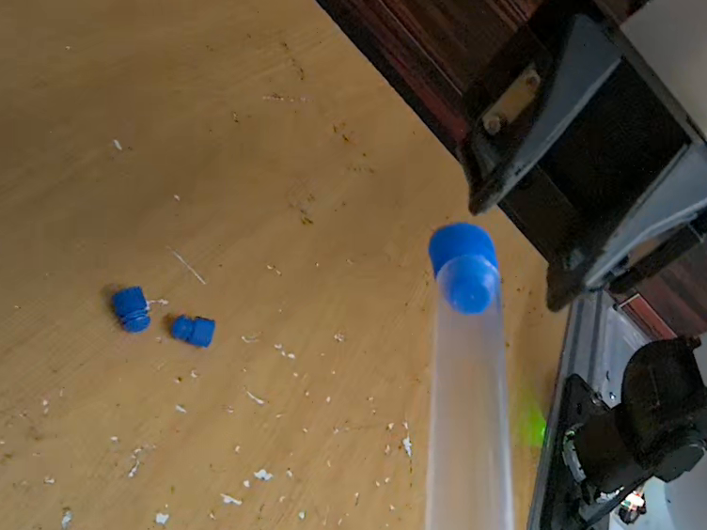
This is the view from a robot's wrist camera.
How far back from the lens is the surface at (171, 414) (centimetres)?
Roughly 36.2 cm
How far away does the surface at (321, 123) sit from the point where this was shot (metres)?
Roughly 0.607 m
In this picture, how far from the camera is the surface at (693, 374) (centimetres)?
Roughly 46.2 cm
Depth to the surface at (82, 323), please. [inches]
Roughly 14.3 in
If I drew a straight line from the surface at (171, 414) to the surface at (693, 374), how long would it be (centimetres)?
Roughly 37.9 cm
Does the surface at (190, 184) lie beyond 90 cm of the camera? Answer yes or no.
No
